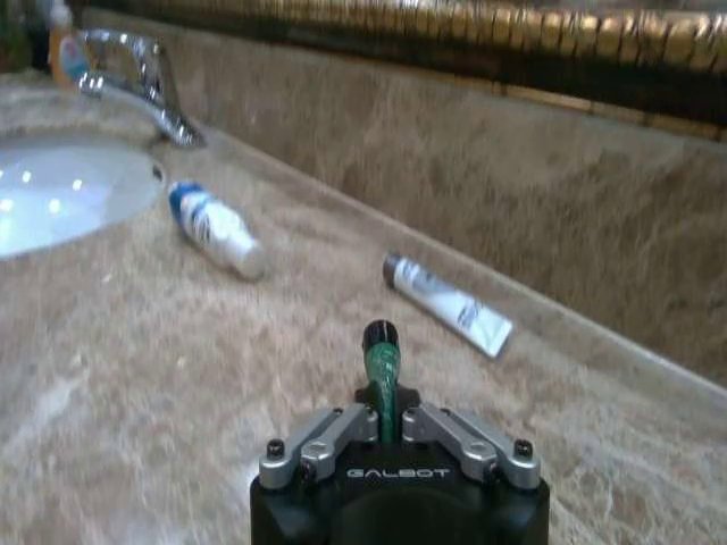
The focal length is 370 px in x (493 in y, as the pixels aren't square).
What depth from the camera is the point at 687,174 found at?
0.241 m

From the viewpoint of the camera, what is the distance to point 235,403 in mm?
239

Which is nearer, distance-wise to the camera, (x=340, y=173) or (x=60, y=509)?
(x=60, y=509)

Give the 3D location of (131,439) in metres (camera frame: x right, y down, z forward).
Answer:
(-0.138, 0.071, 0.218)

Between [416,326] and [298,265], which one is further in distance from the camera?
[298,265]

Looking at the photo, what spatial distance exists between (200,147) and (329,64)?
0.960ft

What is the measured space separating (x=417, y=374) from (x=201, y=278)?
0.694ft

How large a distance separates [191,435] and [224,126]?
0.553 meters

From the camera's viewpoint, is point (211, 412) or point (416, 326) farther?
point (416, 326)

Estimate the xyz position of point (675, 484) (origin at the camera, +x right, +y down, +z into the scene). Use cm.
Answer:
(17.3, 8.5, 20.4)

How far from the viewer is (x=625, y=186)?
266mm

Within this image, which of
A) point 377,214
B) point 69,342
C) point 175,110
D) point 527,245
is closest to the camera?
point 69,342

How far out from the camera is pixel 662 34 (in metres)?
0.230

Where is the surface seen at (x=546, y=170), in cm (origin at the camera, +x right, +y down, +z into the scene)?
(14.9, -6.7, 30.2)

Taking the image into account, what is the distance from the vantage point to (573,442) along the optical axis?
0.728 feet

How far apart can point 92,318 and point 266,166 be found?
12.53 inches

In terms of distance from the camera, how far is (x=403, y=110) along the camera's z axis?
390 mm

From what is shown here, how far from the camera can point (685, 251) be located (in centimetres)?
24.9

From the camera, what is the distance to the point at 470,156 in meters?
0.347

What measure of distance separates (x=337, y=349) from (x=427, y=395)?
0.072m

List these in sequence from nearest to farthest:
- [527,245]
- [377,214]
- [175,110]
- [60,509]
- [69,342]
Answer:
1. [60,509]
2. [69,342]
3. [527,245]
4. [377,214]
5. [175,110]

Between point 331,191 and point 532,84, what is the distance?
0.268 meters

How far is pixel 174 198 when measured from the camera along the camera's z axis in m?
0.385
